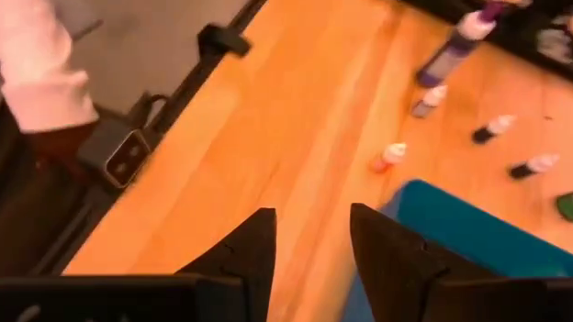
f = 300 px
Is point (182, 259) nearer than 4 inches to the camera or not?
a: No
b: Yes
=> a: No
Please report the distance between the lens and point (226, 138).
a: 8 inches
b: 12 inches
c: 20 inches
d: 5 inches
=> b: 12 inches
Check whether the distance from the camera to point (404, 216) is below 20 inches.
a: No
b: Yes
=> b: Yes
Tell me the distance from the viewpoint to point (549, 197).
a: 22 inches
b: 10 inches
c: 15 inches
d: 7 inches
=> c: 15 inches
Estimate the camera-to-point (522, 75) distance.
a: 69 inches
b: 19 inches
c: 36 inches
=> b: 19 inches
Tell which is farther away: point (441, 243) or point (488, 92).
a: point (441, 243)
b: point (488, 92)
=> b: point (488, 92)
